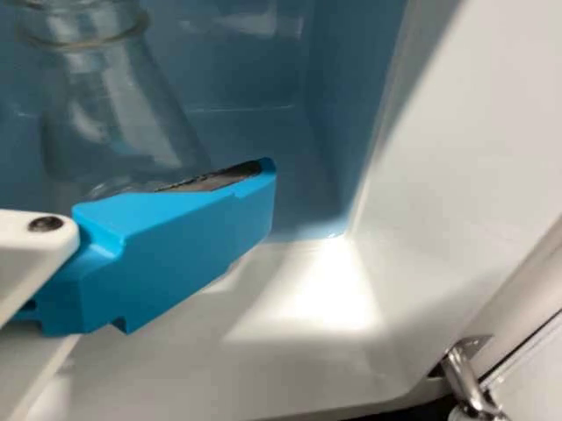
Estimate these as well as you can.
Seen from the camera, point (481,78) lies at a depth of 102 millimetres.
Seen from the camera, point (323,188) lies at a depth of 235 millimetres.
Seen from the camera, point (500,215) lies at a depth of 101 millimetres.
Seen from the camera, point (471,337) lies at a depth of 129 millimetres.
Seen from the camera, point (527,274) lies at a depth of 100 millimetres.
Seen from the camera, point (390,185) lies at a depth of 160 millimetres.
